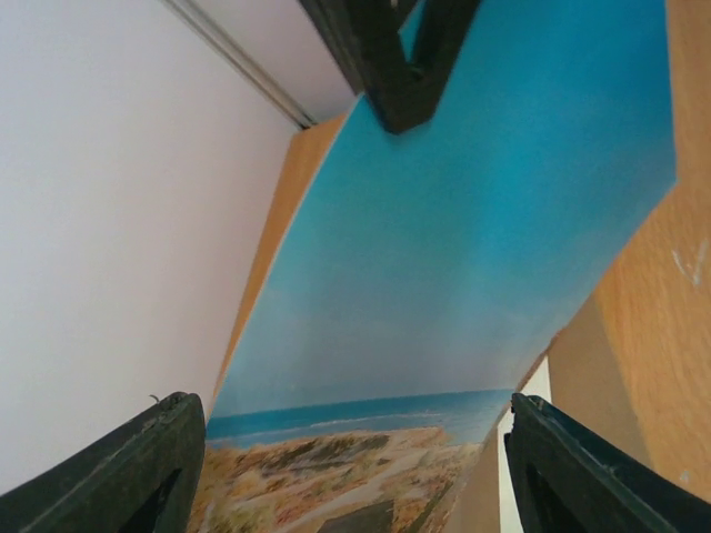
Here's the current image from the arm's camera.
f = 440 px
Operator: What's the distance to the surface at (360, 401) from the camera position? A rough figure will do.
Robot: About 7 in
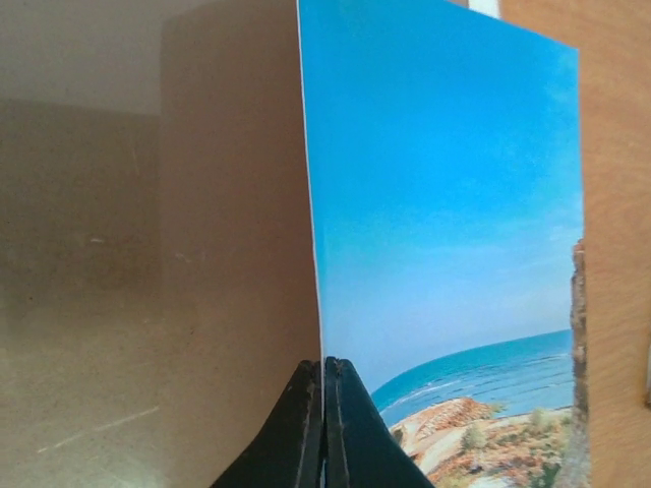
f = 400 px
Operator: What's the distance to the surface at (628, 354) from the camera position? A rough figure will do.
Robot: About 12 in
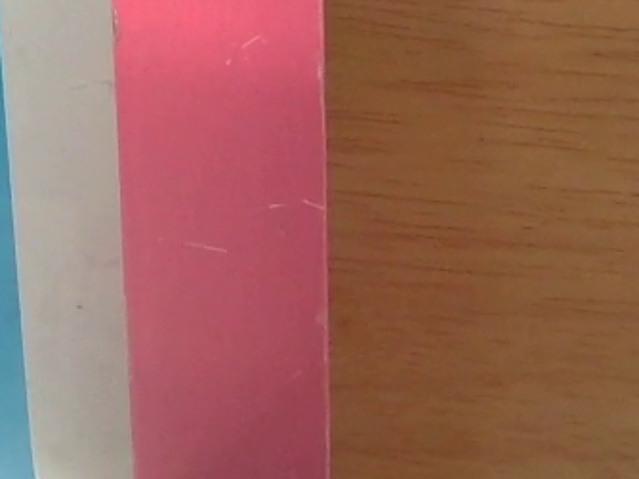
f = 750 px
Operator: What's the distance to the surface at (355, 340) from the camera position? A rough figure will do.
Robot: About 4 in
